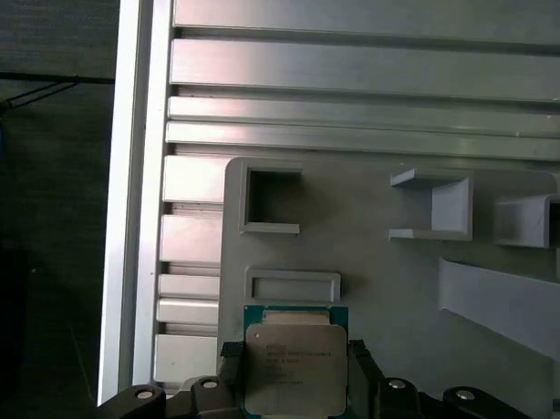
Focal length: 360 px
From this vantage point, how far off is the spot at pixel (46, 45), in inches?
Its depth is about 43.7 in.
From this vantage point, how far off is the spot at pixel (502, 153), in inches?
Its depth is about 9.6 in.
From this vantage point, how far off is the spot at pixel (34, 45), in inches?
Its depth is about 43.8 in.
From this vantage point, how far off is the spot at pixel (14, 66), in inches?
Its depth is about 43.6 in.
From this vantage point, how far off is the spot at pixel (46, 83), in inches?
Its depth is about 40.1 in.
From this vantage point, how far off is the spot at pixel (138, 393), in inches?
Its depth is about 4.1 in.
